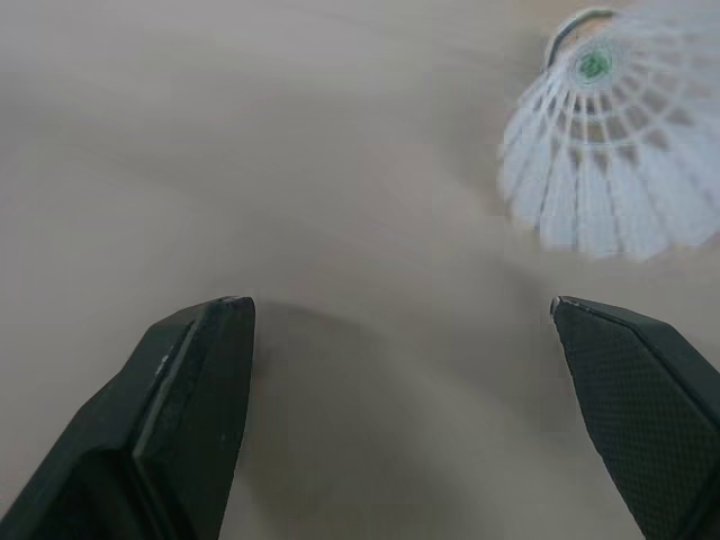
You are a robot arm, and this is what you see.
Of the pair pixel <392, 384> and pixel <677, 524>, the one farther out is pixel <392, 384>.
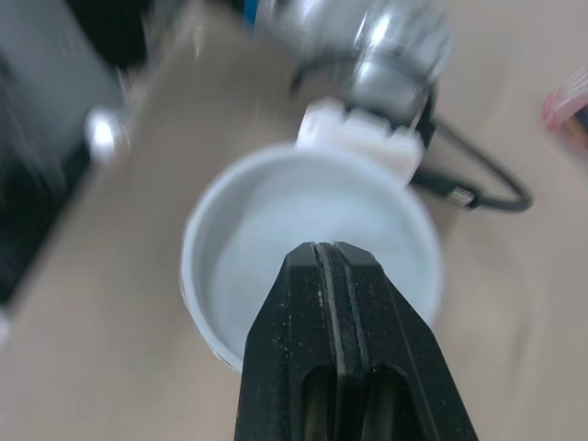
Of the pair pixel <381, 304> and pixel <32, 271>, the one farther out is pixel <32, 271>.
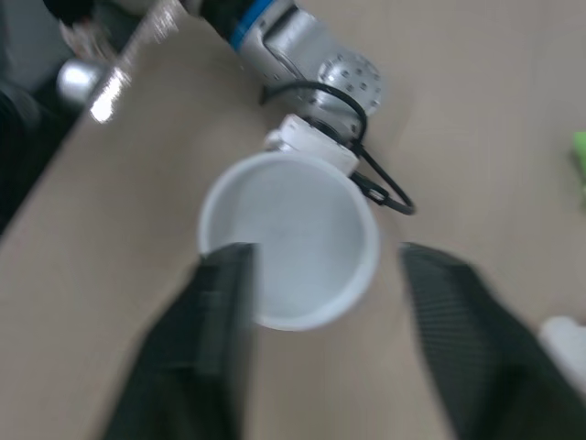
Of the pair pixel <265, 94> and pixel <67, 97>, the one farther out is pixel <67, 97>.
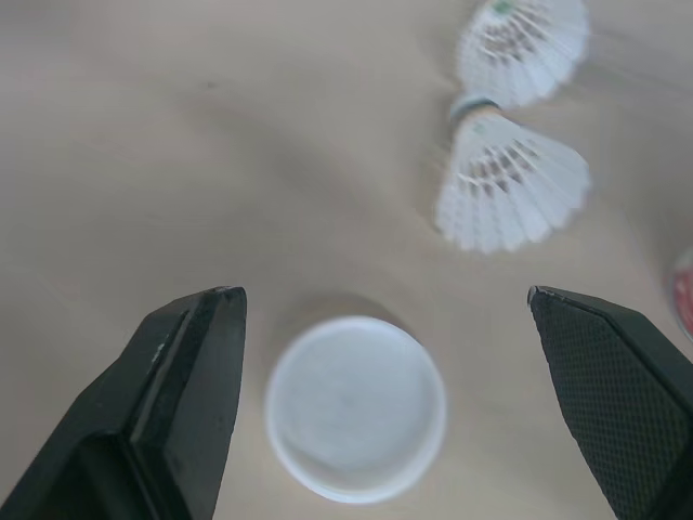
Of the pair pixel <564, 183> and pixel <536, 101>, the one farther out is pixel <536, 101>.
